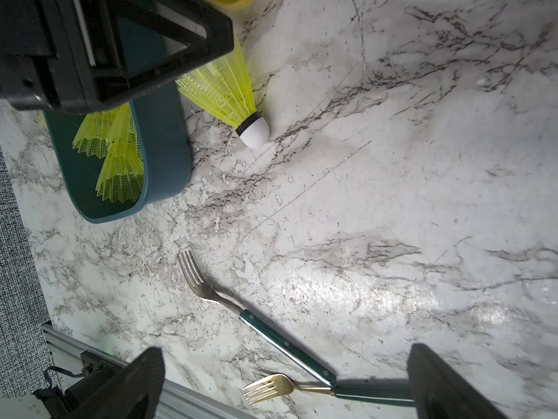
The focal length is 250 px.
> What is the two-direction offset between the gripper axis and the top shuttlecock seen at (216, 85) in centimeters? Use a full sentence.
Pointing the fingers straight at the top shuttlecock seen at (216, 85) calls for a shift of 5.3 cm to the left and 8.7 cm up.
> Suppose you drive the end effector forward by 7.7 cm. Would you still come up short of the top shuttlecock seen at (216, 85)?
Yes
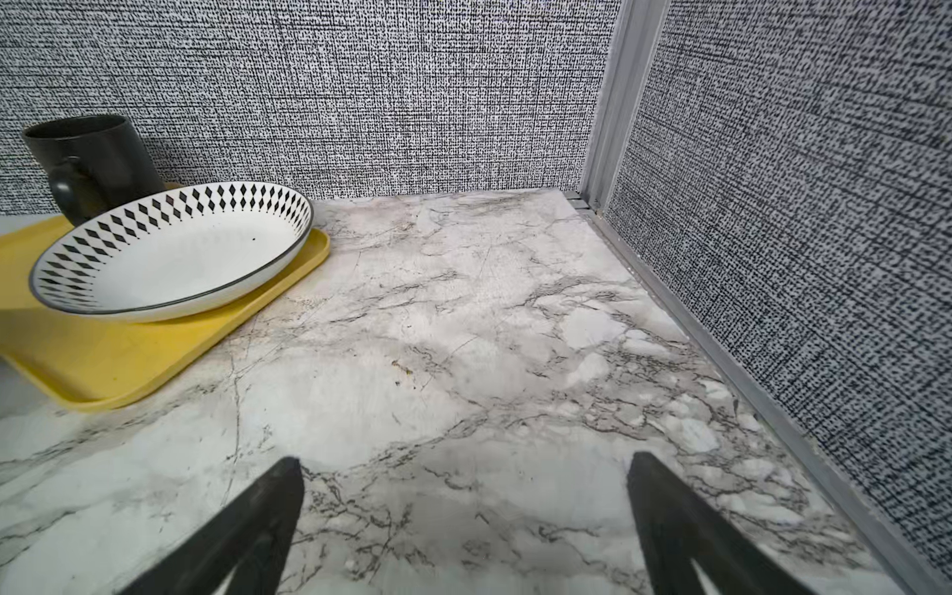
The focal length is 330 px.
> Suppose you drive the end effector forward by 9 cm. Would you still come up short of the yellow tray seen at (97, 364)?
Yes
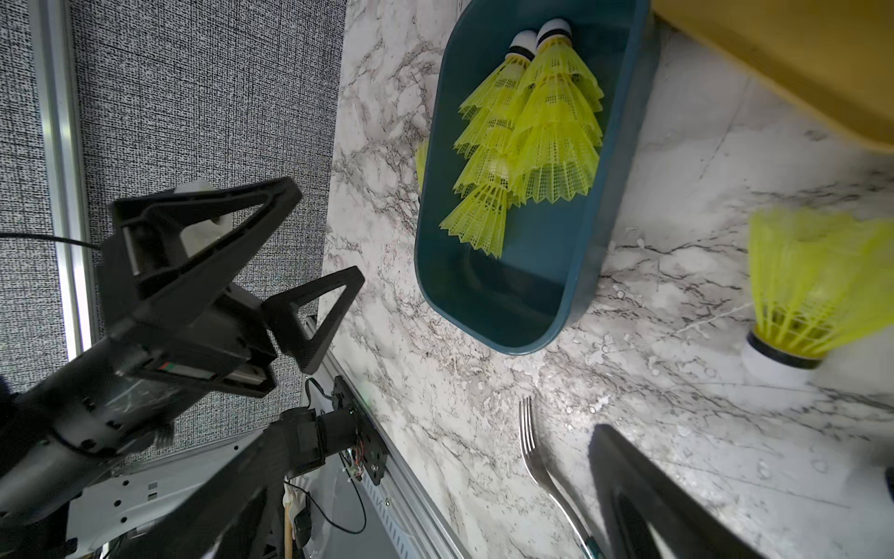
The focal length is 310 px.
> Suppose you drive the end effector forward by 21 cm. Would you still come up short of the yellow tray seen at (774, 28)?
No
